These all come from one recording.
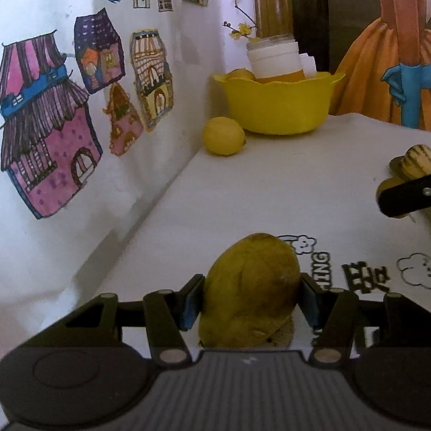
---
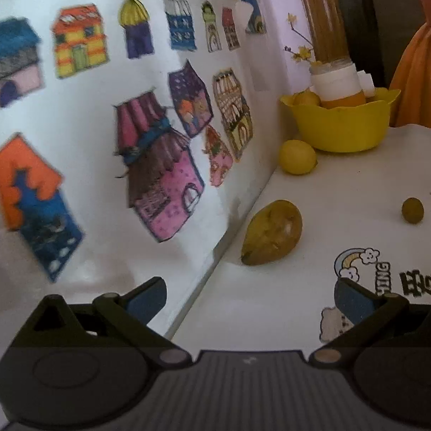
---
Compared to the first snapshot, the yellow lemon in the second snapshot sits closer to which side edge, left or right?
right
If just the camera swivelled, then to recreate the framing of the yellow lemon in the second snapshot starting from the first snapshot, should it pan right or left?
left
